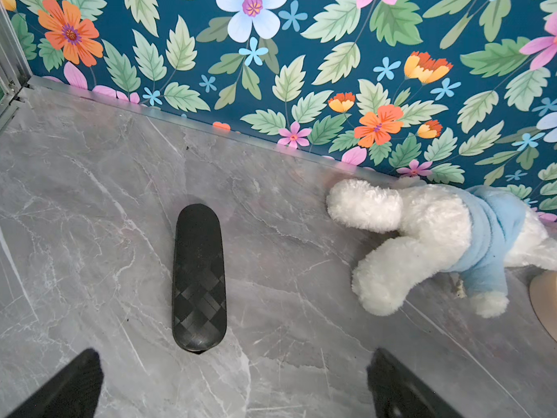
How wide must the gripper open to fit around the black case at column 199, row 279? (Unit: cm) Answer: 6.0
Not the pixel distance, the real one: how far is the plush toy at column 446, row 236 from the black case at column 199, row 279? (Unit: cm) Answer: 31.7
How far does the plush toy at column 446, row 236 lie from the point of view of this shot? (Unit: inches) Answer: 13.9
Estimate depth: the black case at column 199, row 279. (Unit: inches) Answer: 12.3
